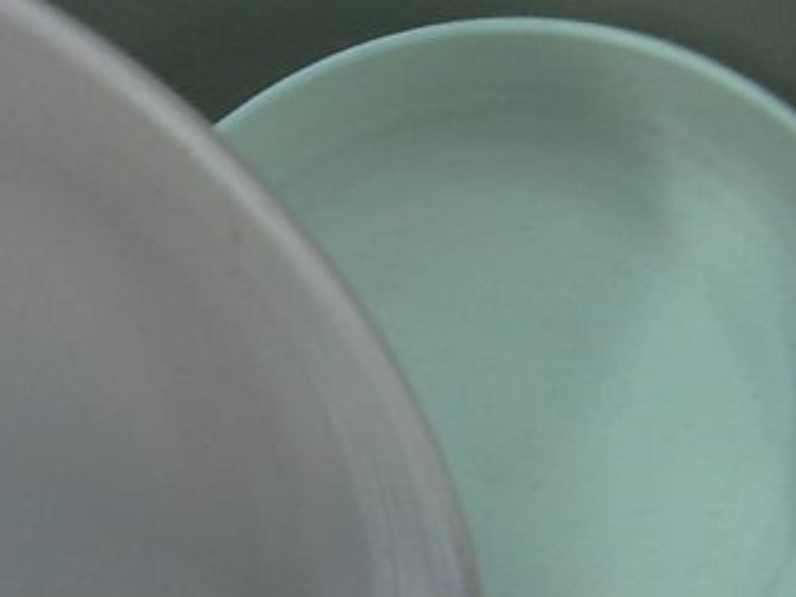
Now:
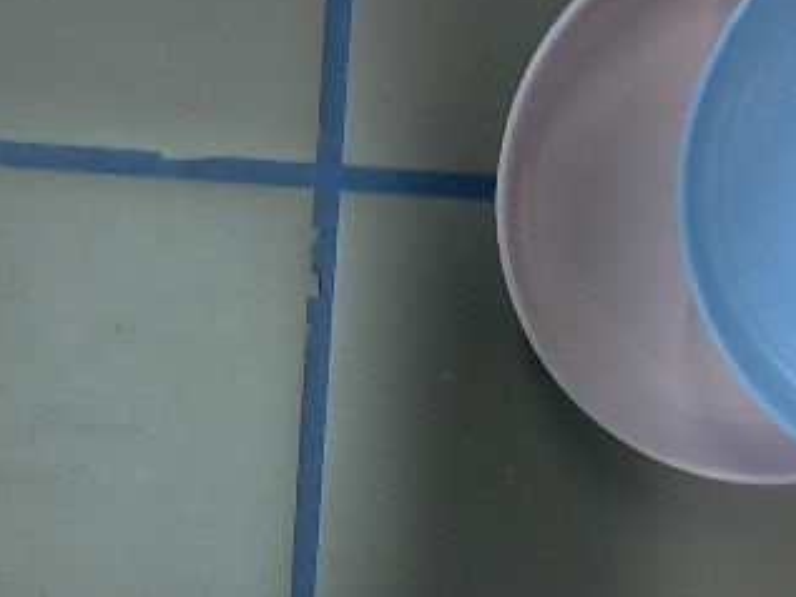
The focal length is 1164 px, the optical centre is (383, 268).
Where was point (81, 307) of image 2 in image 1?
out of view
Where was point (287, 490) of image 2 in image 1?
out of view
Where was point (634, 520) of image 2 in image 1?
out of view
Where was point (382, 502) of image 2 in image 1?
out of view
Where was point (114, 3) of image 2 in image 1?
out of view
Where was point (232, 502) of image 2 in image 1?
out of view
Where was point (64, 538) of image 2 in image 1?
out of view
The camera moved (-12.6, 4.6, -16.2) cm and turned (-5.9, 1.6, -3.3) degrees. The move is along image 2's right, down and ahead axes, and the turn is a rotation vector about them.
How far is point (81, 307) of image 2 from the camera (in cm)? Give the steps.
Same point in image 1: out of view, so can't triangulate
Depth ≈ 45.8 cm
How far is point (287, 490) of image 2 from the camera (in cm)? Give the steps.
Same point in image 1: out of view, so can't triangulate
Depth ≈ 47.0 cm
